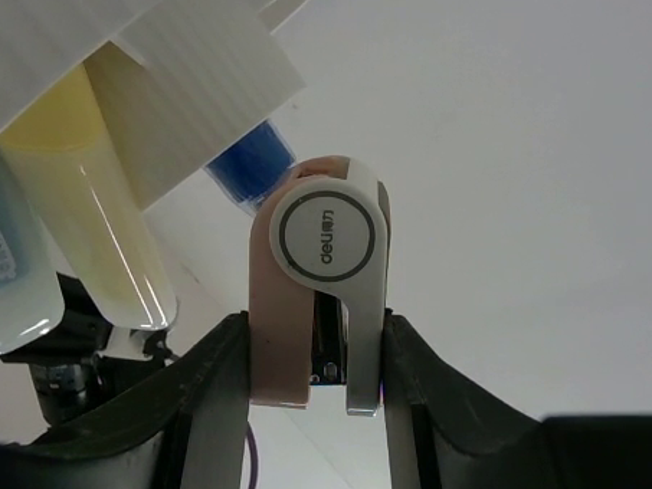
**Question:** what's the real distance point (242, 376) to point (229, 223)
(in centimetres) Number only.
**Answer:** 89.9

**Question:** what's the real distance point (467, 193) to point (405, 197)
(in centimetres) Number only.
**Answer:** 9.0

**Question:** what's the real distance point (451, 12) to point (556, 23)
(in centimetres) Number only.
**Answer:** 10.9

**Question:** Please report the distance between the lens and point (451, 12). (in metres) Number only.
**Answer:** 0.600

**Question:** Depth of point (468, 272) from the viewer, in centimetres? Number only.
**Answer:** 80.5

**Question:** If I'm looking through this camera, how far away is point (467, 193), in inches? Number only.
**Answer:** 28.7

